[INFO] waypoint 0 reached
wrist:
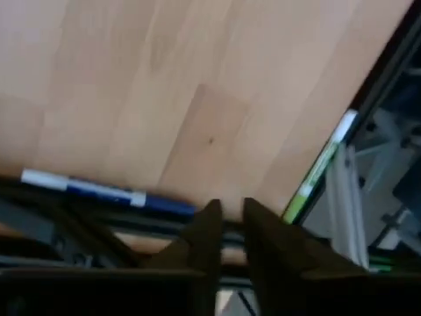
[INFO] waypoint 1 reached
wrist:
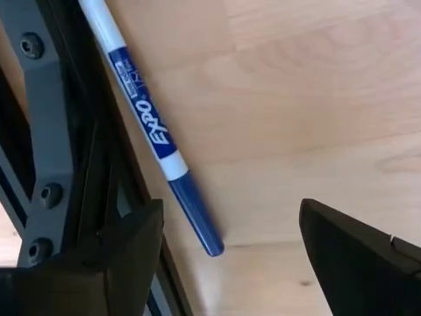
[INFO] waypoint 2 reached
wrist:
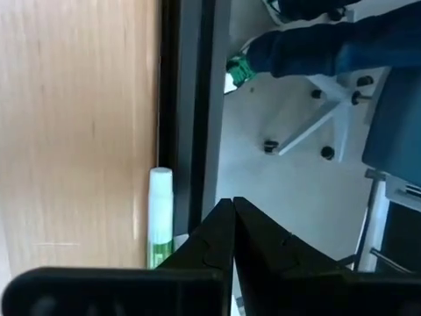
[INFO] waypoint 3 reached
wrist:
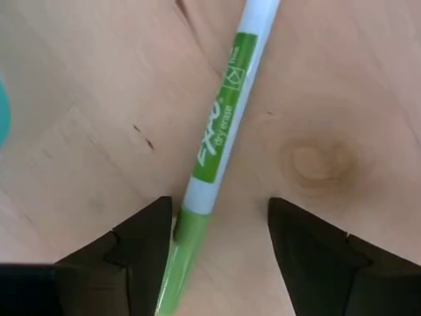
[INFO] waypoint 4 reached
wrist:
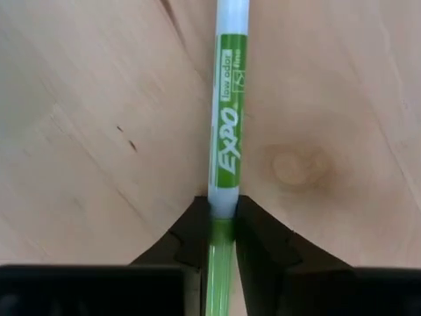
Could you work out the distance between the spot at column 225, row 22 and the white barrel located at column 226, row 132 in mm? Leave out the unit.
34
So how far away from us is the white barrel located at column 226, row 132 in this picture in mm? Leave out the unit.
96
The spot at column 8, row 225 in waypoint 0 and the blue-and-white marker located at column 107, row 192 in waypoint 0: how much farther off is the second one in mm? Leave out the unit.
33
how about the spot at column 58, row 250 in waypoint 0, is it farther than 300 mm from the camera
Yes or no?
no
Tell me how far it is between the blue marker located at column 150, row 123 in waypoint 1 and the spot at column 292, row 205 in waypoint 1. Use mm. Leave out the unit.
75
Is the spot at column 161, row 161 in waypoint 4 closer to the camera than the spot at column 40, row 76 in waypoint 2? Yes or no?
no
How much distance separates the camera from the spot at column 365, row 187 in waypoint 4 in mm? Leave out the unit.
108
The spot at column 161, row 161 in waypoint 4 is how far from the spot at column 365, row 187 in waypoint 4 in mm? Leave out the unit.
77
